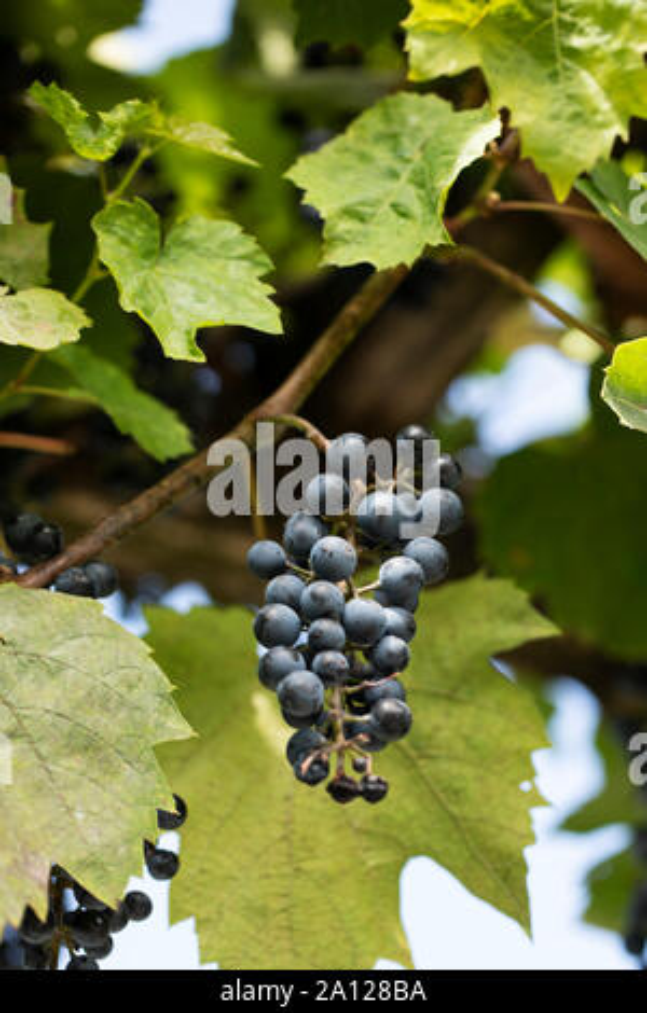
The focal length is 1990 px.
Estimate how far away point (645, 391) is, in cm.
54.8
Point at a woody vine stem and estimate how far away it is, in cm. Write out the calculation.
Pixel: (298, 386)
Edge pixels: (22, 585), (548, 205)
Size in pixels = √((548 - 22)² + (585 - 205)²) = 649 px
Physical size ≈ 20.2 cm
Depth = focal length · physical size / size in pixels = 1990 · 20.2 / 649 = 61.9 cm
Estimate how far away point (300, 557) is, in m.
0.549
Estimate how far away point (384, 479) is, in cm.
56.3
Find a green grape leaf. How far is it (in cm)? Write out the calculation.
Pixel: (320, 843)
Edge pixels: (173, 891), (553, 632)
Size in pixels = √((553 - 173)² + (891 - 632)²) = 460 px
Physical size ≈ 15.1 cm
Depth = focal length · physical size / size in pixels = 1990 · 15.1 / 460 = 65.3 cm
